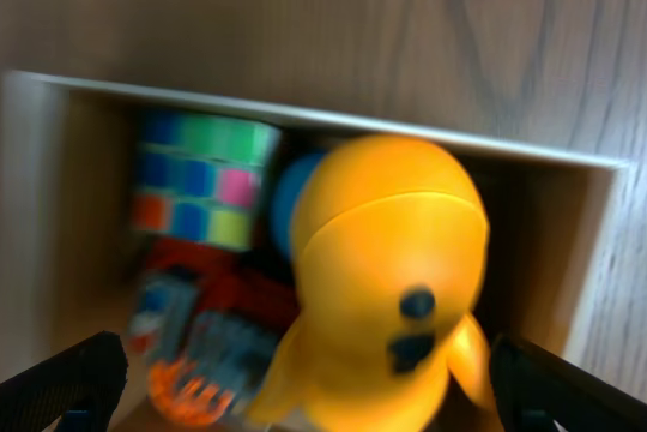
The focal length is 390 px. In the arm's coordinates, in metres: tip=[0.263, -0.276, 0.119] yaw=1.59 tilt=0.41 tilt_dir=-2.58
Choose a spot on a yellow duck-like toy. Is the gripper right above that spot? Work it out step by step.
Yellow duck-like toy: pixel (391, 223)
Where the gripper would land: (311, 330)
Gap right in the image: about 0.021 m
Gap up in the image: about 0.032 m
Image right, in the arm's axes = (cos(yaw), sin(yaw)) = (cos(1.59), sin(1.59)) = (-0.019, 1.000)
Image up, in the arm's axes = (-sin(yaw), cos(yaw)) = (-1.000, -0.019)
Move = gap right * image right + gap up * image up = 0.021 * (-0.019, 1.000) + 0.032 * (-1.000, -0.019) = (-0.032, 0.020) m
New position = tip + move = (0.263, -0.276) + (-0.032, 0.020) = (0.231, -0.256) m
Distance to move = sqrt((-0.032)^2 + 0.020^2) = 0.038 m
Lined up (within 0.02 m)? 0.038 >= 0.02, so no
